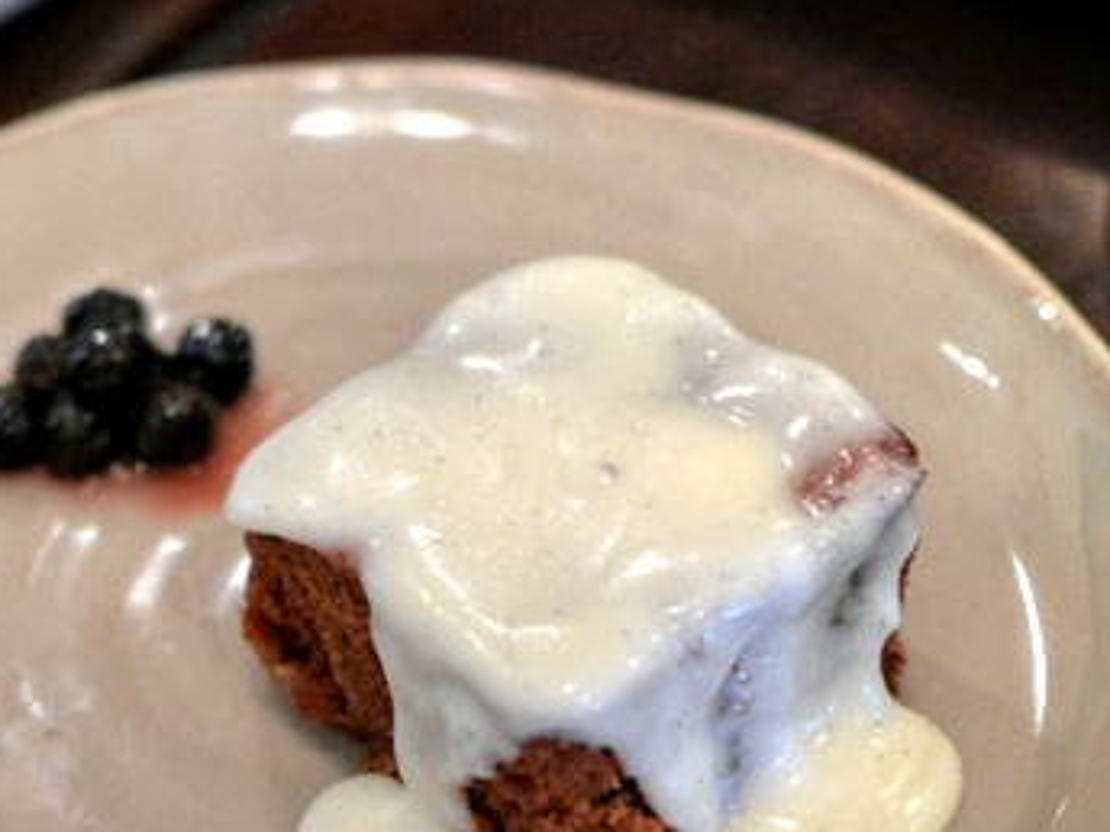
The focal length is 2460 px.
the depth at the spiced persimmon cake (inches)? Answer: It's roughly 11.3in from the lens.
